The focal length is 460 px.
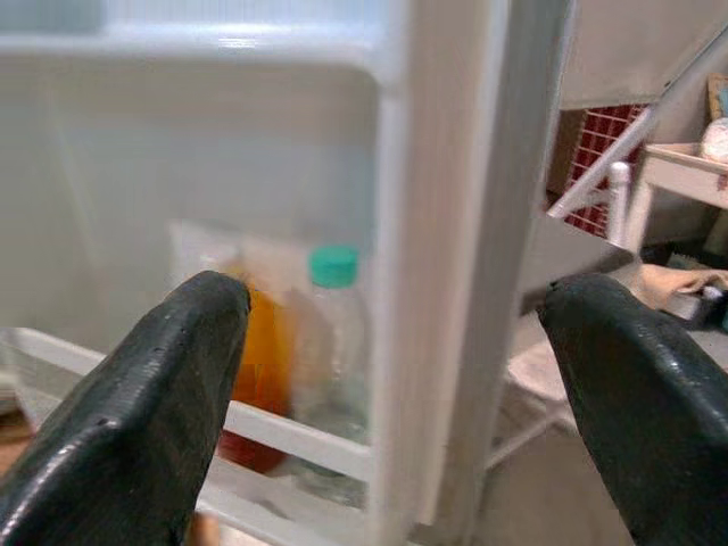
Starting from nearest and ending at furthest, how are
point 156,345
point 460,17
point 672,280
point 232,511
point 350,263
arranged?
point 156,345
point 460,17
point 350,263
point 232,511
point 672,280

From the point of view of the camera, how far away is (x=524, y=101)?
0.699 ft

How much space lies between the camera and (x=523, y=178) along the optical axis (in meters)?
0.235

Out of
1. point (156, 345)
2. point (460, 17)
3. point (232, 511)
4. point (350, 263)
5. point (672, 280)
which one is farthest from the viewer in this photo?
point (672, 280)

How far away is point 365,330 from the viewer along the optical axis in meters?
0.295

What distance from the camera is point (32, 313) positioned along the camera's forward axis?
0.390 meters

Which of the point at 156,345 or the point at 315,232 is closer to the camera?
the point at 156,345

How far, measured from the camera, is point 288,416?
0.383 m

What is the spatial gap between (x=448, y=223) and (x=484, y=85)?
0.066m

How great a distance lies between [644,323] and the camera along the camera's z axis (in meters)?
0.075

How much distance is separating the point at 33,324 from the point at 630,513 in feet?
1.490

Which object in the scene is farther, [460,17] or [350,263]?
[350,263]

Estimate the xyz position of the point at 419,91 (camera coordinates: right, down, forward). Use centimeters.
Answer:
(2.3, -7.0, 17.8)

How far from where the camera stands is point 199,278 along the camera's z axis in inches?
3.55

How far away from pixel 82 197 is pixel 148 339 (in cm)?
39.2

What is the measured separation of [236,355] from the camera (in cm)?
9.3

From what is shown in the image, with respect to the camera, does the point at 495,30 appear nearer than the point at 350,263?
Yes

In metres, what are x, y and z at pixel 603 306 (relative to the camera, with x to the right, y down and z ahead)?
(0.045, 0.007, 0.083)

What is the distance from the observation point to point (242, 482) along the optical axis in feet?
1.165

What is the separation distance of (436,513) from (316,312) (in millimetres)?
188

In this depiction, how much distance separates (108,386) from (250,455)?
0.313 meters

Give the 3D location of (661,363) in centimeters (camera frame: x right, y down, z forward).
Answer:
(4.5, 1.4, 6.7)

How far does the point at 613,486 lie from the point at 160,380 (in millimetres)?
76
